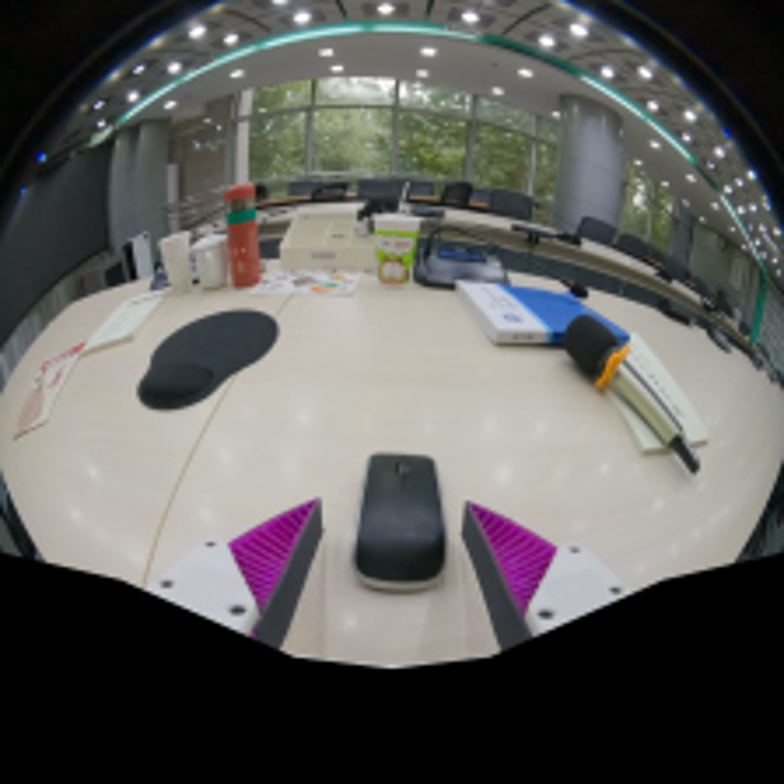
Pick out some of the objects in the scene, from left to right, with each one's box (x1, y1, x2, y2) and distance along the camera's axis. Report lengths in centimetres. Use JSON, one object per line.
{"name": "black mouse pad", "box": [136, 312, 280, 410], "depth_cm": 35.4}
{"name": "white cup", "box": [158, 231, 192, 294], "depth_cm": 48.3}
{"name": "white cup", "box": [192, 234, 228, 290], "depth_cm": 50.2}
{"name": "red bottle", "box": [224, 182, 262, 287], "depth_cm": 47.8}
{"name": "black chair", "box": [312, 182, 346, 203], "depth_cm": 230.0}
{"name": "black electronic device", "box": [354, 455, 444, 592], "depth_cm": 17.2}
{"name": "black chair", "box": [402, 178, 434, 196], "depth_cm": 385.2}
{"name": "black chair", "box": [441, 182, 472, 210], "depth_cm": 242.5}
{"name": "blue and white box", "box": [455, 280, 630, 346], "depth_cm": 44.9}
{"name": "black chair", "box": [490, 189, 532, 220], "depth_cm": 254.4}
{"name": "microphone with black foam", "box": [564, 315, 700, 472], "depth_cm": 33.9}
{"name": "black chair", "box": [578, 217, 616, 245], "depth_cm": 257.0}

